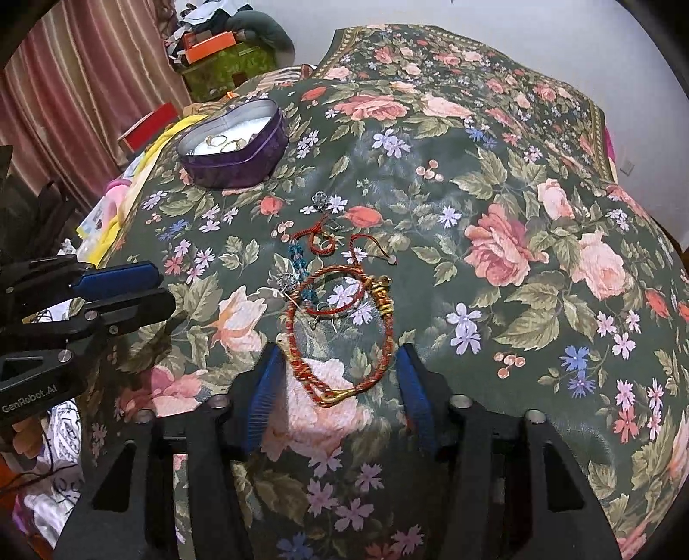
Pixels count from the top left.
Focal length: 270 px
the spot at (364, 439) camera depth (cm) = 9.8
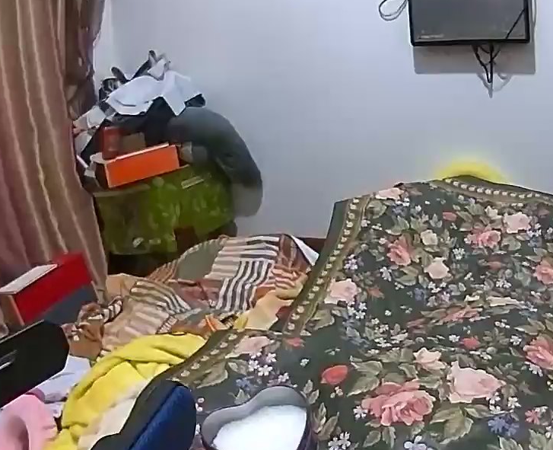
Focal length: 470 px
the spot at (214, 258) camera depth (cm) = 130.9
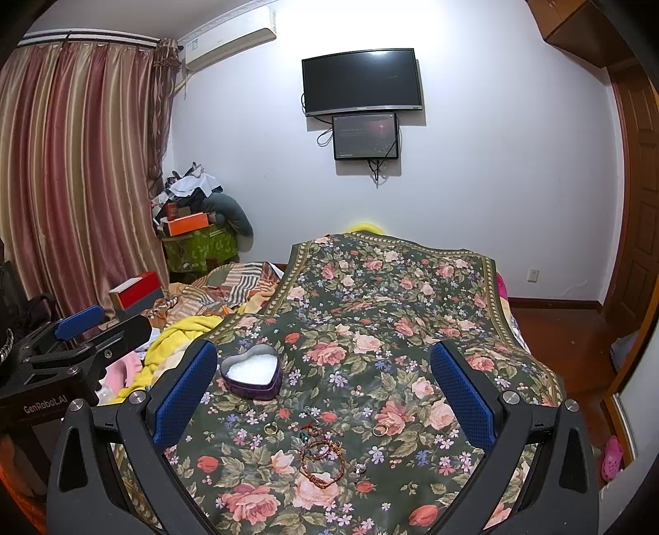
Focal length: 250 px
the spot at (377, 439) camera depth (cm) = 27.2
